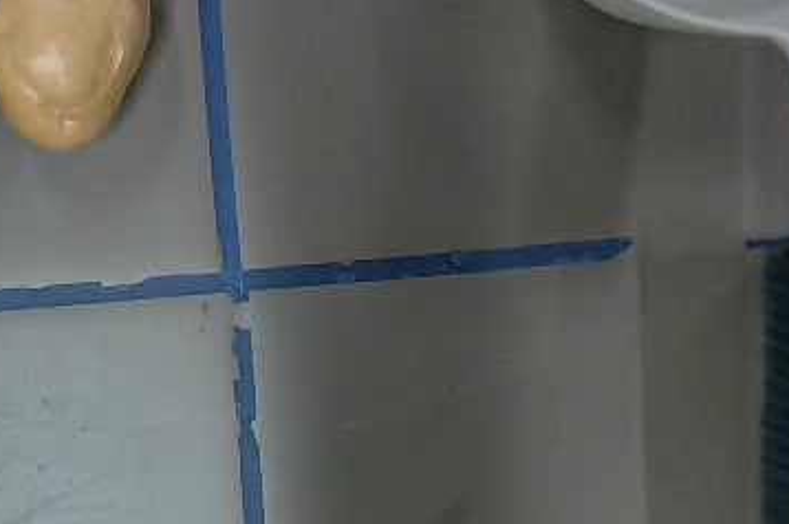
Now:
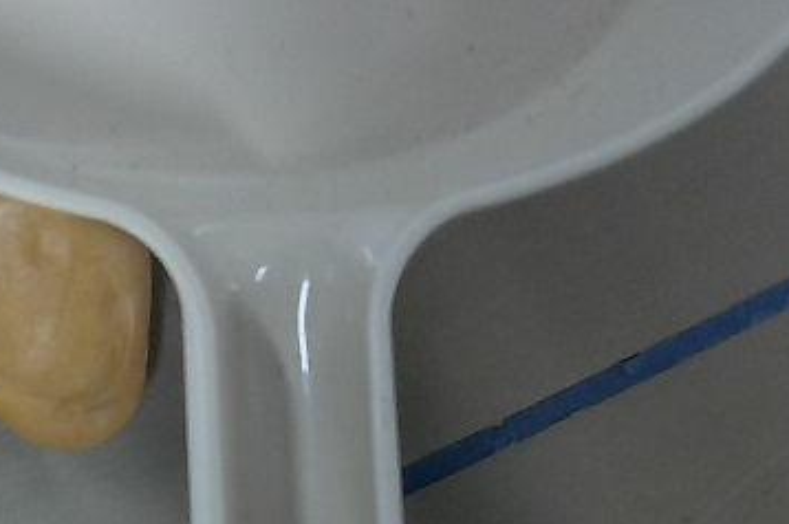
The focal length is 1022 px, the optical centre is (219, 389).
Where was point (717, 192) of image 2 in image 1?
[561, 161]
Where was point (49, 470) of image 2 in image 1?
[20, 167]
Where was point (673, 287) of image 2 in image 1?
[505, 216]
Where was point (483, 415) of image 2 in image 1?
[339, 253]
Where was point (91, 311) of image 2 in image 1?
[91, 43]
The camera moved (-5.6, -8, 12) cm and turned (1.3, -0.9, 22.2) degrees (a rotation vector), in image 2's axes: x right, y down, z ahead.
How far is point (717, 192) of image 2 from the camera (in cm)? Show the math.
Match in image 1: (561, 161)
Lens distortion: small
Without the rotation = (561, 161) rotated by (-1.3, 0.9, -22.2) degrees = (469, 69)
Parallax in x = 469 - 717 = -248 px
Pixels from centre = 469 - 219 = 250 px
Depth = (focal length * move right - pixels from centre * move ahead) / parallax = (1022 * (-5.6) - 250 * 12) / (-248) = (-5723.2 - 3000) / (-248) = -8723.2 / (-248) = 35.2 cm
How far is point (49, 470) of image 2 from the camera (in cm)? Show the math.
Match in image 1: (20, 167)
Lens distortion: small
Without the rotation = (20, 167) rotated by (-1.3, 0.9, -22.2) degrees = (-27, 279)
Parallax in y = 279 - 470 = -191 px
Pixels from centre = 279 - 389 = -110 px
Depth = (focal length * move down - pixels from centre * move ahead) / parallax = (1022 * (-8) - (-110) * 12) / (-191) = (-8176 - (-1320)) / (-191) = -6856 / (-191) = 35.9 cm
